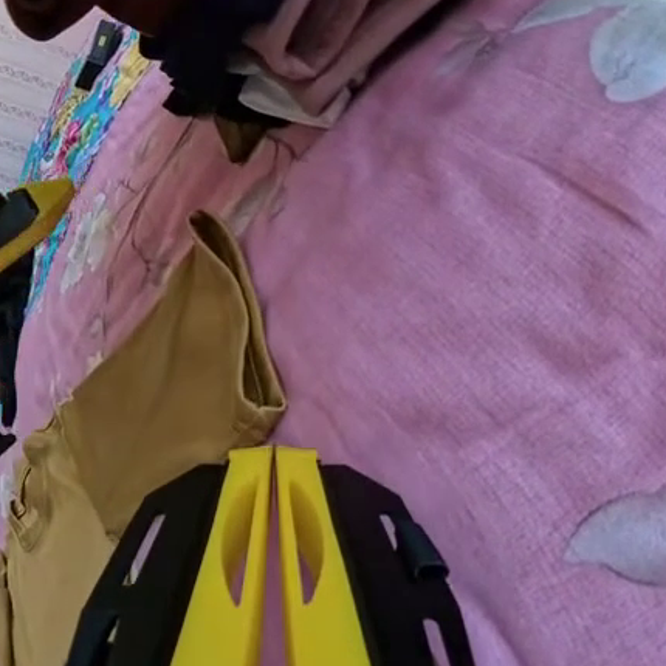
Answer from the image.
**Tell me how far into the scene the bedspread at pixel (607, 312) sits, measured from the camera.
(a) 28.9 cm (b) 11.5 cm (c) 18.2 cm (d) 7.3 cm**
b

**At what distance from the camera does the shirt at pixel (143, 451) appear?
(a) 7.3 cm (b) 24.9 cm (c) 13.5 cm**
b

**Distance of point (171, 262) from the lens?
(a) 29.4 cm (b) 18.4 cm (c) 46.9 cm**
a

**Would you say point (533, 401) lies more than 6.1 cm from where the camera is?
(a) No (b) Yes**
b

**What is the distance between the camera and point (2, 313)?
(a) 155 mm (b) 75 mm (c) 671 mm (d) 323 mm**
c

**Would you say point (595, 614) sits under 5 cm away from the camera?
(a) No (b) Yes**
a

